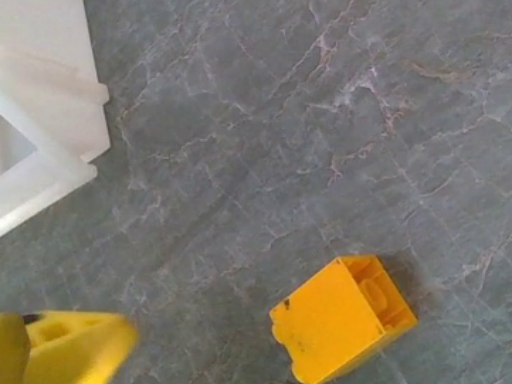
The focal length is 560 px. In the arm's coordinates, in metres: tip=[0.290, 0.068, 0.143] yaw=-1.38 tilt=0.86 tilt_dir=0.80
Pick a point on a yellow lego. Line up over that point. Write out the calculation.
Yellow lego: at (349, 311)
Where the gripper would land: (507, 296)
Gap right in the picture: about -0.046 m
Gap up in the picture: about -0.004 m
Picture right, in the arm's axes = (cos(yaw), sin(yaw)) = (cos(-1.38), sin(-1.38)) = (0.190, -0.982)
Picture up, in the arm's axes = (-sin(yaw), cos(yaw)) = (0.982, 0.190)
Move = gap right * picture right + gap up * picture up = -0.046 * (0.190, -0.982) + (-0.004) * (0.982, 0.190) = (-0.013, 0.044) m
Target = tip + move = (0.290, 0.068) + (-0.013, 0.044) = (0.277, 0.112) m
Distance to move = sqrt((-0.013)^2 + 0.044^2) = 0.046 m
Already lined up (within 0.02 m)? 0.046 >= 0.02, so no
